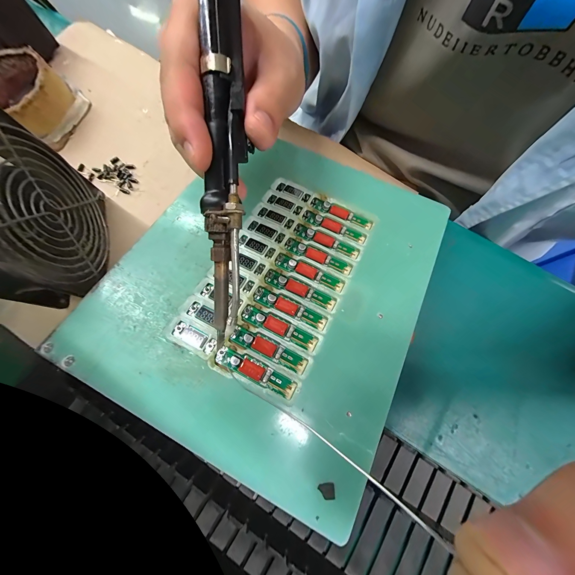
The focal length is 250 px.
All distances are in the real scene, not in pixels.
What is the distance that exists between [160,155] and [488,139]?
0.313 metres

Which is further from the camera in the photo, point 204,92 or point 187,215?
point 187,215

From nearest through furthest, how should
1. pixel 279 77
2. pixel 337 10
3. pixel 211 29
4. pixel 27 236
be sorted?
1. pixel 211 29
2. pixel 279 77
3. pixel 27 236
4. pixel 337 10

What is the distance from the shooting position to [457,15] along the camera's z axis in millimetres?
150

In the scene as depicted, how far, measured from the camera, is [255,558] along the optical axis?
0.176m

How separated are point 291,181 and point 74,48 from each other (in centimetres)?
35.6

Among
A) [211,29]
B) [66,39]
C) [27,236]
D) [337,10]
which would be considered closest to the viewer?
[211,29]

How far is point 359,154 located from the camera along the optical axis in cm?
28.6

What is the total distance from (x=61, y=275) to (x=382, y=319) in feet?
0.796

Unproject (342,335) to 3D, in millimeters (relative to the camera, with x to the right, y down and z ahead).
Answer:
(39, 34, 176)

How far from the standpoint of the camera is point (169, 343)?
0.167 m

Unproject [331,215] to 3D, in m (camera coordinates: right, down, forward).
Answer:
(0.039, -0.063, 0.218)

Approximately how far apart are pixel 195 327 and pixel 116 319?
0.177 feet

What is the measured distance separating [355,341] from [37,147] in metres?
0.277

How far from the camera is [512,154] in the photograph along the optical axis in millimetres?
191

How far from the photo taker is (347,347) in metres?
0.173

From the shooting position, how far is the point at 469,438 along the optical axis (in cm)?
19.7

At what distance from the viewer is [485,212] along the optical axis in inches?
8.72

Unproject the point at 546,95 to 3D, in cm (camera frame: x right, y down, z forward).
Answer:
(16.0, -11.9, 15.4)

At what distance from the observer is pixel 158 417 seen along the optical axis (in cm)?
14.8

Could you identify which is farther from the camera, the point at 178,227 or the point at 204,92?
the point at 178,227

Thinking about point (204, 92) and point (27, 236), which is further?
point (27, 236)

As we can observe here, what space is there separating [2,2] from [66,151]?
0.154 m
